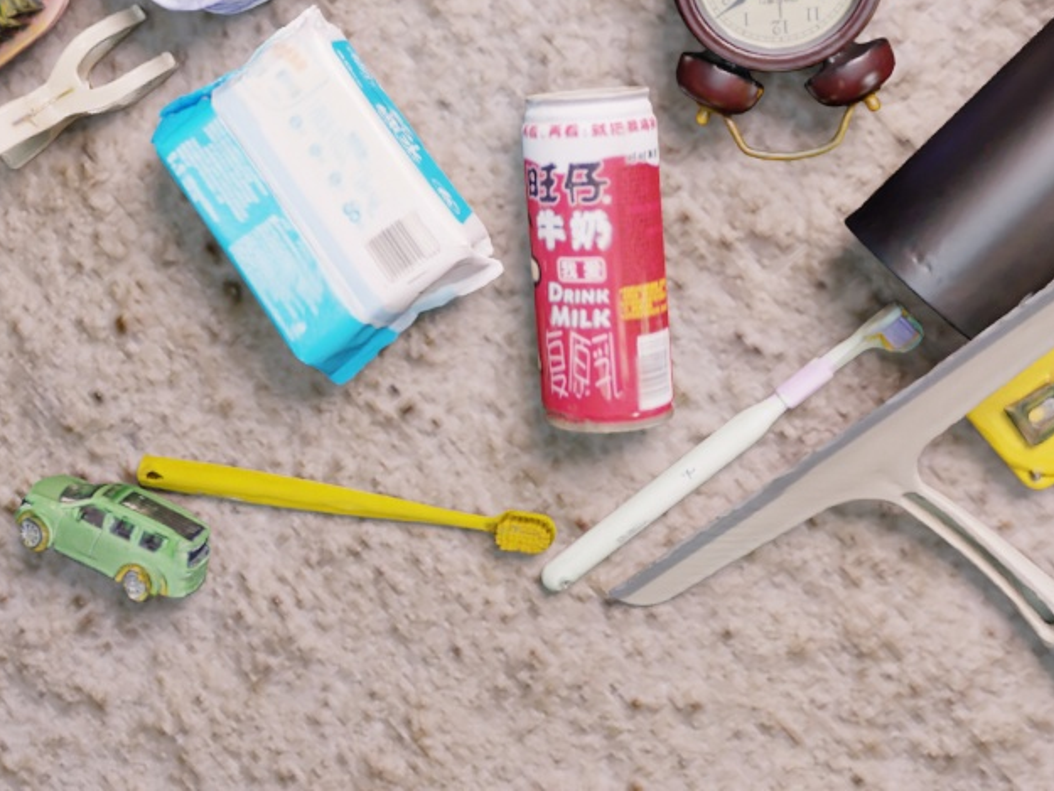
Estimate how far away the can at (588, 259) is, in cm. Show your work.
Endpoints: (586, 89), (608, 433)
True span ≈ 13.8 cm
Apparent span = √((608 − 586)² + (433 − 89)²) = 345 px
Focal length ≈ 1550 px
Distance from the camera = focal length × true span ÷ apparent span = 1550 × 13.8 ÷ 345 = 62.0 cm
